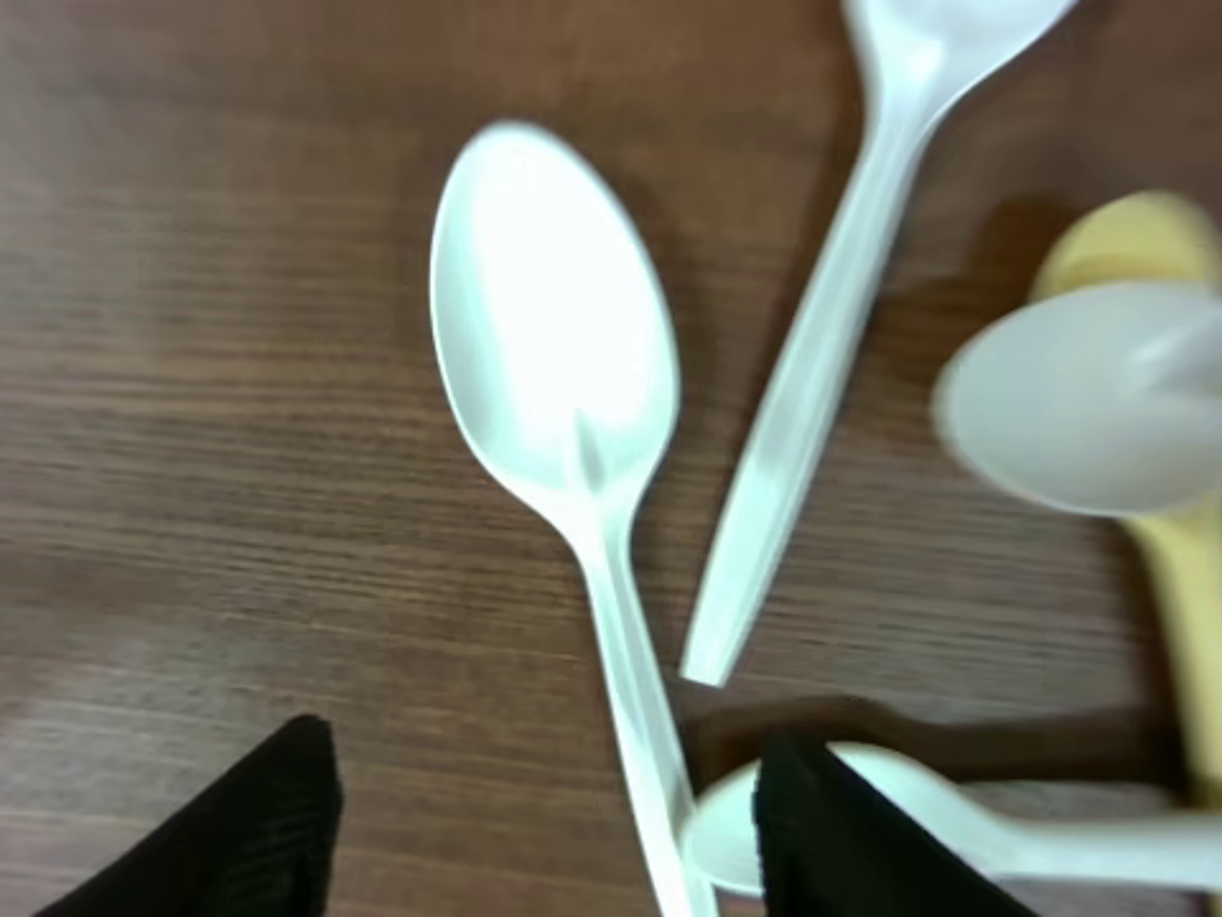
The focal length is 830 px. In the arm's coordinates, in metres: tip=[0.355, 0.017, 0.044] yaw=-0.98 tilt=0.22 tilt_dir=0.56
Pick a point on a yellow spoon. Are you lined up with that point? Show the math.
Yellow spoon: pixel (1144, 240)
Going straight down, the gripper lands at: (543, 579)
Gap right in the picture: about 0.092 m
Gap up in the picture: about 0.061 m
Picture right, in the arm's axes = (cos(yaw), sin(yaw)) = (cos(-0.98), sin(-0.98)) = (0.557, -0.830)
Picture up, in the arm's axes = (-sin(yaw), cos(yaw)) = (0.830, 0.557)
Move = gap right * picture right + gap up * picture up = 0.092 * (0.557, -0.830) + 0.061 * (0.830, 0.557) = (0.102, -0.042) m
New position = tip + move = (0.355, 0.017) + (0.102, -0.042) = (0.457, -0.025) m
Length of the move = sqrt(0.102^2 + (-0.042)^2) = 0.110 m
Lined up (within 0.02 m)? 0.110 >= 0.02, so no
